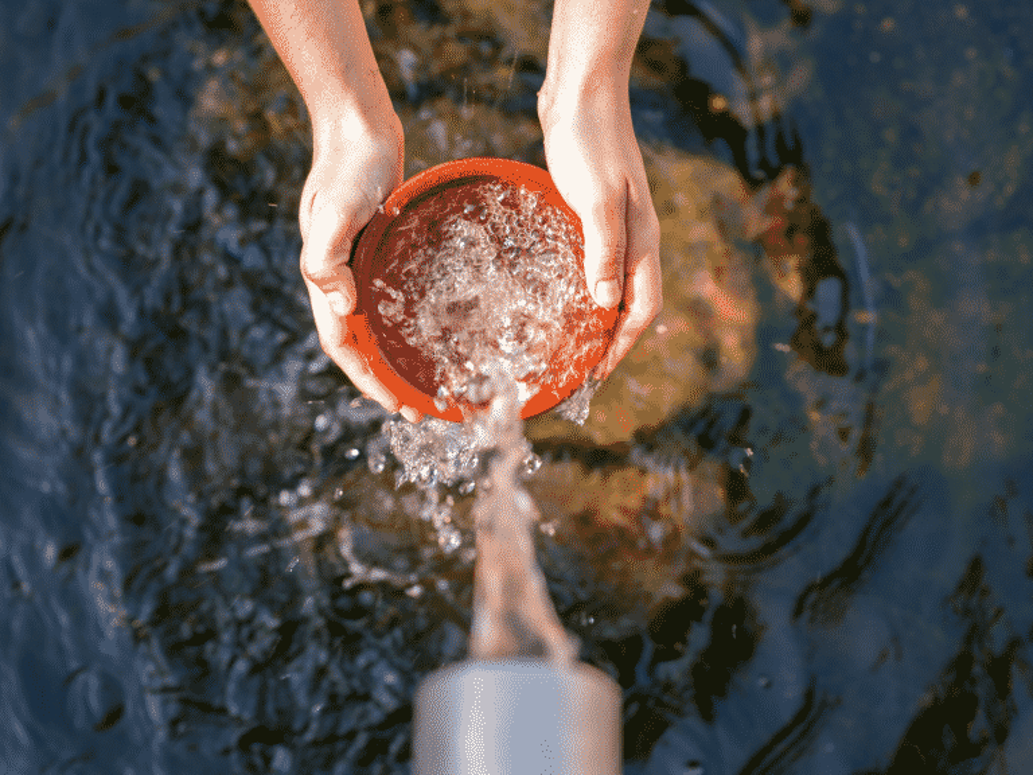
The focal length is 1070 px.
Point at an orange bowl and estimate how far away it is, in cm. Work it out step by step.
Position in the image: (416, 280)
Edge pixels: (358, 236), (611, 335)
Size in the image = √((611 - 358)² + (335 - 236)²) = 272 px
True size ≈ 15.0 cm
Depth = focal length × true size / size in the image = 1070 × 15.0 / 272 = 59.0 cm
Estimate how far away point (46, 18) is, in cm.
75.4
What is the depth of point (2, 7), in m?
0.756
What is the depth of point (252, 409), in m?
0.725
